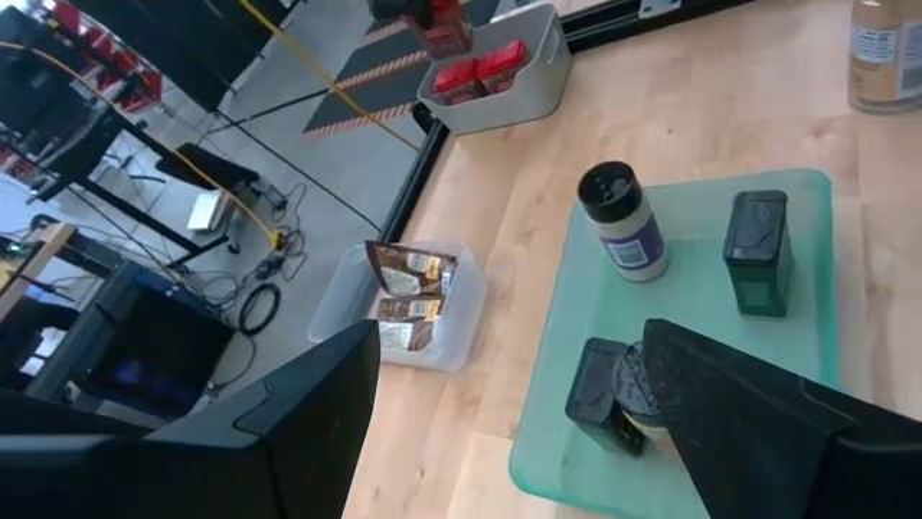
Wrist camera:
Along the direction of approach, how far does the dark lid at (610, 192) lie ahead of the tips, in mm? 244 mm.
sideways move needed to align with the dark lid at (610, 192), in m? 0.095 m to the right.
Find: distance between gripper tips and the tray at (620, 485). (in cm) 28.7 cm.
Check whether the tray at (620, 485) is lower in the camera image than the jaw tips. Yes.
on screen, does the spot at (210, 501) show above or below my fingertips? Below.
